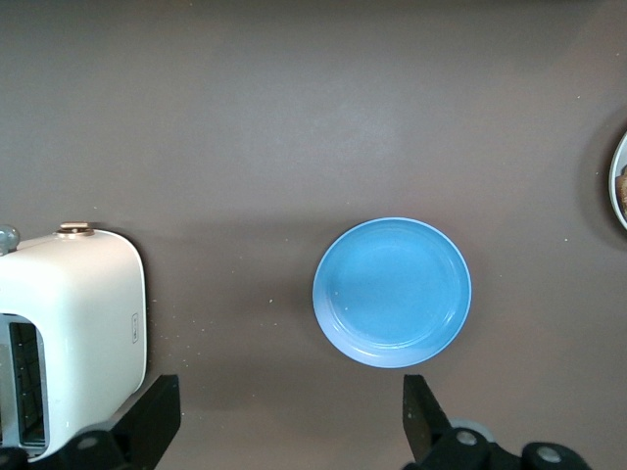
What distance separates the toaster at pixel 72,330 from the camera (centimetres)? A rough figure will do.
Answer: The toaster at pixel 72,330 sits about 35 cm away.
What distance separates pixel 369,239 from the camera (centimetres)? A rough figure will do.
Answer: Looks like 48 cm.
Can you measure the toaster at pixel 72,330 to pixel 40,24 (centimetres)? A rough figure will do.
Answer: 37 cm or so.
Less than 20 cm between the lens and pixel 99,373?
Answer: No.
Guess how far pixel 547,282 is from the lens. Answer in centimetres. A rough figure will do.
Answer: Roughly 49 cm.
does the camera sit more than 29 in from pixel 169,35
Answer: No.
